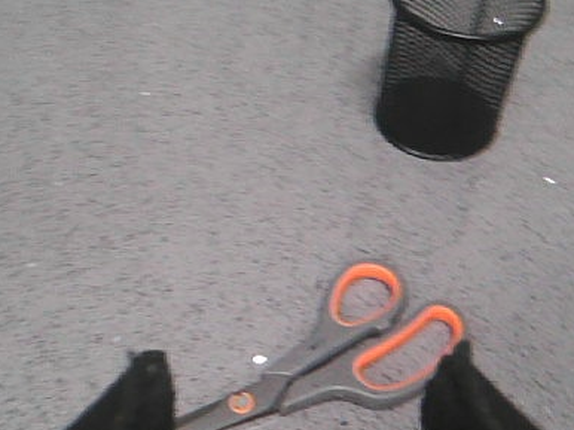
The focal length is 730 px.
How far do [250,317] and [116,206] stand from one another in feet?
0.35

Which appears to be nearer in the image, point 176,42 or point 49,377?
point 49,377

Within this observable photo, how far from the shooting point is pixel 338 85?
0.50 m

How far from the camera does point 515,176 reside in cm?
45.5

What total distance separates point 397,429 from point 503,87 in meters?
0.21

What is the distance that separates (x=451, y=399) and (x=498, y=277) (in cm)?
31.1

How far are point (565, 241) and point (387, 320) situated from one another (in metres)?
0.13

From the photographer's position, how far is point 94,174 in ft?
1.43

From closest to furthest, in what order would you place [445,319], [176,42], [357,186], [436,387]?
[436,387]
[445,319]
[357,186]
[176,42]

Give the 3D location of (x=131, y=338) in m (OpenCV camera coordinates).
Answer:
(-0.077, 0.061, 0.368)

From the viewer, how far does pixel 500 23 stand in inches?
17.17

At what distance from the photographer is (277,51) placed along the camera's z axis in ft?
1.72

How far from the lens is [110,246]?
0.40 m

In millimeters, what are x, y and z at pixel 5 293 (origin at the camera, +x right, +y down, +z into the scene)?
(-143, 40, 381)

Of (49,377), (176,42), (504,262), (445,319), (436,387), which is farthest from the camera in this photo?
(176,42)

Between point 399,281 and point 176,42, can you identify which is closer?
point 399,281

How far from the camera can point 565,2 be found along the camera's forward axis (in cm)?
58.5

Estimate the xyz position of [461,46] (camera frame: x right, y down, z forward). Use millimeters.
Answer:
(95, -91, 394)

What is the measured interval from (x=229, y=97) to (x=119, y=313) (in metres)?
0.18

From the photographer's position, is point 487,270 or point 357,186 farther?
point 357,186

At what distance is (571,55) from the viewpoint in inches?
21.24

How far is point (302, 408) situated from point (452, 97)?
19.8 cm

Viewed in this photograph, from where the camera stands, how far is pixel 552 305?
39.4 cm
